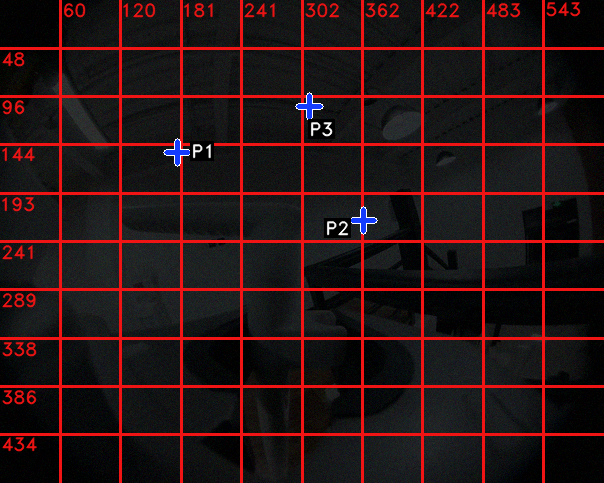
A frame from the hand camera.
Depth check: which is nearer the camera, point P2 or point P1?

point P1

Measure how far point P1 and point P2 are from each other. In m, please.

about 3.40 metres

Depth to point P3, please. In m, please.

about 1.71 metres

